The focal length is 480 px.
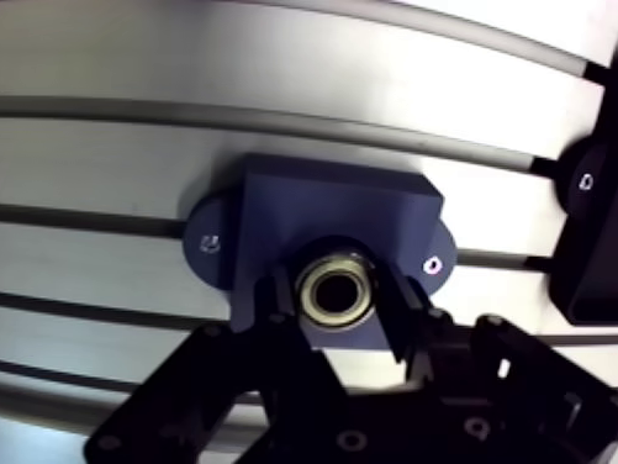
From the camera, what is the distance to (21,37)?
0.15 m

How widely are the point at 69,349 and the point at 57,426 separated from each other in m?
0.06

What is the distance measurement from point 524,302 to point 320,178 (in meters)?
0.14

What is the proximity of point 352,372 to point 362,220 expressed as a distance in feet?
0.34

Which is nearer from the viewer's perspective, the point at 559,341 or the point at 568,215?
the point at 568,215

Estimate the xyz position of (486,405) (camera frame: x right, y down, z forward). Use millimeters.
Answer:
(39, 37, 92)

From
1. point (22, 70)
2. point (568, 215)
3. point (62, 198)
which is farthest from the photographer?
point (568, 215)

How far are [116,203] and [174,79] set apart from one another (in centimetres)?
5.8

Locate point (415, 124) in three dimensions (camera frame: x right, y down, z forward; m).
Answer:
(0.043, -0.043, 0.184)

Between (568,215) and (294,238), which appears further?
(568,215)

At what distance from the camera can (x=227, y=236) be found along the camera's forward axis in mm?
186

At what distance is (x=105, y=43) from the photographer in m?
0.16

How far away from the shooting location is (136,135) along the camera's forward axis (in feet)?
0.57

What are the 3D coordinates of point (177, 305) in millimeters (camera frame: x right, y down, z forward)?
(-61, 34, 212)

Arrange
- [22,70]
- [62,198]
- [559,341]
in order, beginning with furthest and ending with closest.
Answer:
[559,341] > [62,198] > [22,70]

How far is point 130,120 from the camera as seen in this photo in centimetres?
17.4

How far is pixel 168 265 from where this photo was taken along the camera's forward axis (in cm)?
20.2

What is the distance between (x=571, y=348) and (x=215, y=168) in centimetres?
23.9

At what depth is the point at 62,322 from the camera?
0.691ft

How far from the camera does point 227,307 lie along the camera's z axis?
0.708ft

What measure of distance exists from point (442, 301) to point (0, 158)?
216mm

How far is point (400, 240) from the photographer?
18.1 centimetres

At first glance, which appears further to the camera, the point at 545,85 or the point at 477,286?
the point at 477,286
